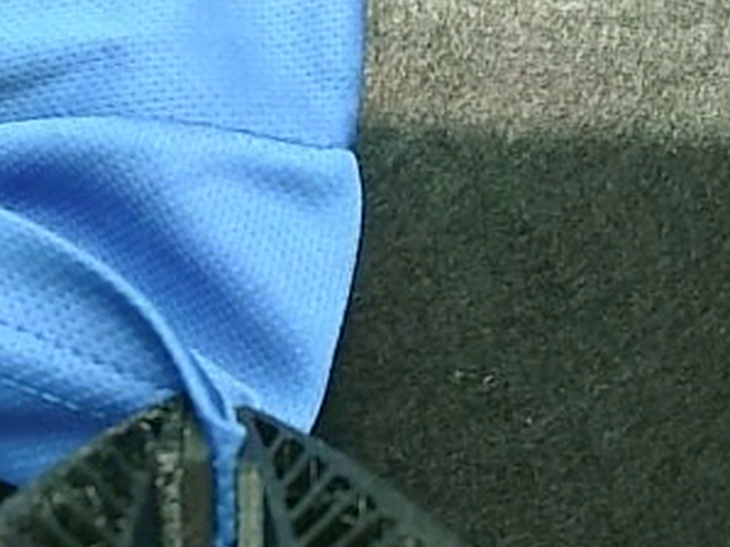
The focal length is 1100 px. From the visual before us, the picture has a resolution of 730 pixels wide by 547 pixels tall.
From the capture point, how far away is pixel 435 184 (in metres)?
0.20

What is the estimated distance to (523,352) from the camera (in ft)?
0.68

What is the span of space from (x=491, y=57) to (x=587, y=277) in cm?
4.5

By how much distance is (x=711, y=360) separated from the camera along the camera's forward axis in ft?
0.70

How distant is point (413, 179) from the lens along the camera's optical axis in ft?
0.67

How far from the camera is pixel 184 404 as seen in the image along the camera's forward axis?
0.14 m

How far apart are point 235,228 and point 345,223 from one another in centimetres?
1.8

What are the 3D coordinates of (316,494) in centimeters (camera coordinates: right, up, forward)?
(-0.5, -2.4, 11.8)

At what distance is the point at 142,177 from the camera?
155mm

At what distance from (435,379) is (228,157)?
66 millimetres

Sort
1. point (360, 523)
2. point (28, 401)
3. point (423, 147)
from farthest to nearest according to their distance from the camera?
point (423, 147), point (28, 401), point (360, 523)

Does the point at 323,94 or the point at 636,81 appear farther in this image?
the point at 636,81

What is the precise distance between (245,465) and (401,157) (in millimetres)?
90

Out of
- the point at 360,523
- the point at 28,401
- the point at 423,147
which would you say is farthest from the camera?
the point at 423,147

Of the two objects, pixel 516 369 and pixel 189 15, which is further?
pixel 516 369

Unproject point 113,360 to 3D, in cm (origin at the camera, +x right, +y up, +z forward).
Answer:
(-3.4, -1.2, 14.9)

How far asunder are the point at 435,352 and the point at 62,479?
100 millimetres

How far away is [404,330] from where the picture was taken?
20.3 cm

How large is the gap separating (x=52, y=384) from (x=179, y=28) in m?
0.06

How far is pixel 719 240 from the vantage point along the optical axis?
21.4 centimetres

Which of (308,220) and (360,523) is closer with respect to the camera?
(360,523)

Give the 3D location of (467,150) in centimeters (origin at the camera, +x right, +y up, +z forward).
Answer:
(1.9, 2.3, 20.6)

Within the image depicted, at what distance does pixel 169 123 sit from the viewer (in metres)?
0.16
